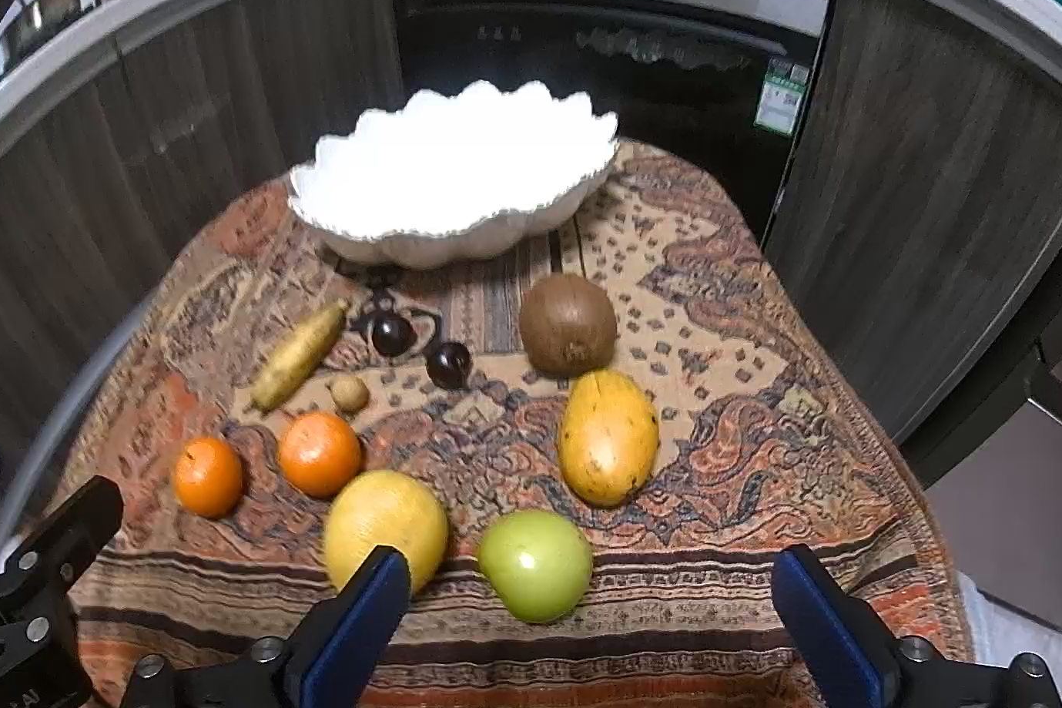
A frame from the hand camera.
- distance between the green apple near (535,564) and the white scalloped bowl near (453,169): 40 centimetres
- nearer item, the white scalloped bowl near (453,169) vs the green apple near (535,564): the green apple
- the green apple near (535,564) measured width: 4 centimetres
